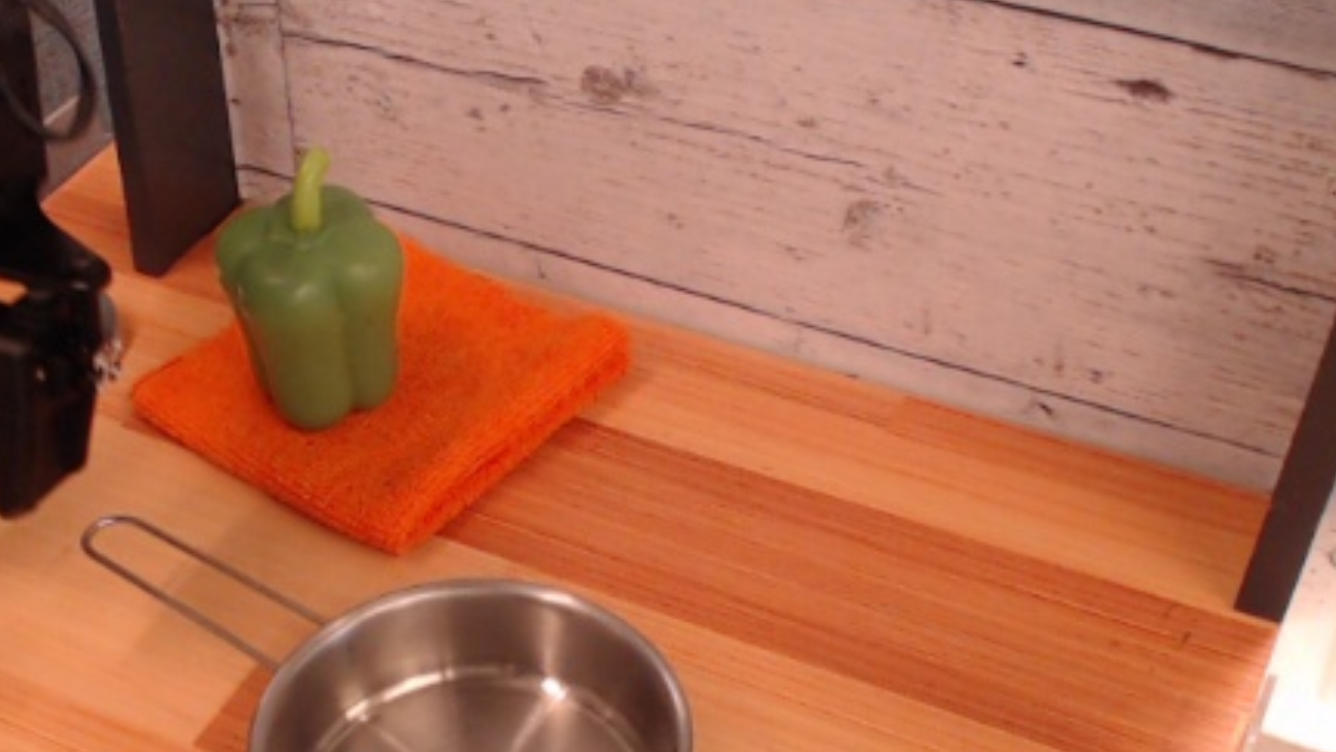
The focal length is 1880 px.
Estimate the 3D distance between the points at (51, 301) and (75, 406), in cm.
3.7
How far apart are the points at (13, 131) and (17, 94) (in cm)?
0.8
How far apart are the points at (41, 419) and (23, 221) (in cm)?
4.3
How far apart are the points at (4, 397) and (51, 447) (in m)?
0.028
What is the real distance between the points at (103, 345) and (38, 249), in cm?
2.4
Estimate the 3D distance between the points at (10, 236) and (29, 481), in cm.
5.5
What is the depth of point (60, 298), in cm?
40.9
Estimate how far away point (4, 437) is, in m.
0.420
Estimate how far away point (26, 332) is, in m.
0.404
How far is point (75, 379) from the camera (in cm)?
41.3
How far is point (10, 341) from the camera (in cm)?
40.3
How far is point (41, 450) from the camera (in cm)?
42.2
